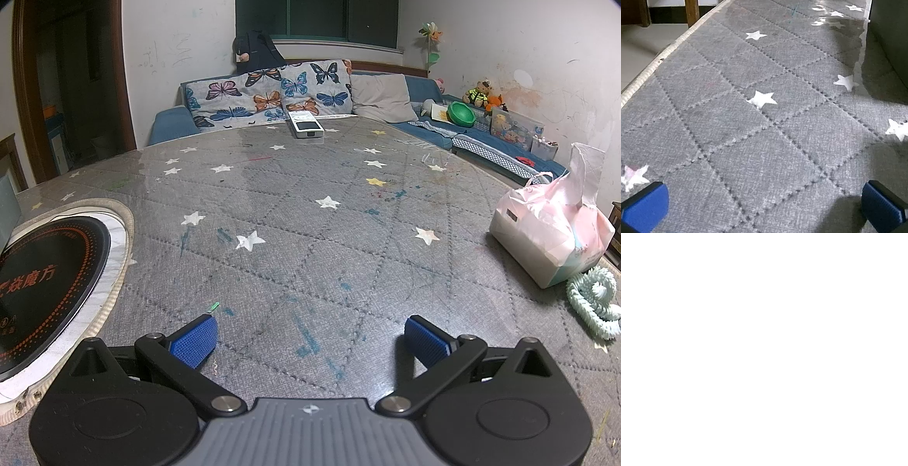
The point at (689, 120) or the point at (796, 13), farther from camera? Answer in a sentence.
Comparing the point at (796, 13) and the point at (689, 120), the more distant object is the point at (796, 13).
Along the viewing direction, how far away is the point at (828, 70)? Tell me briefly.
The point at (828, 70) is at a depth of 10.9 inches.
Estimate the camera's range to the point at (844, 160). Answer in a sentence.
The point at (844, 160) has a depth from the camera of 7.3 inches.
Ranking the point at (621, 79) and the point at (640, 8) by distance from the camera, which comes out farther? Answer in a sentence.
Of the point at (621, 79) and the point at (640, 8), the one with the larger depth is the point at (640, 8).
Camera distance of the point at (897, 77)? Answer in a sentence.
Looking through the camera, the point at (897, 77) is about 10.6 inches away.
How far does the point at (828, 70) sit from the point at (621, 79)? Answer in a sentence.
distance from the point at (621, 79) to the point at (828, 70) is roughly 63.5 inches
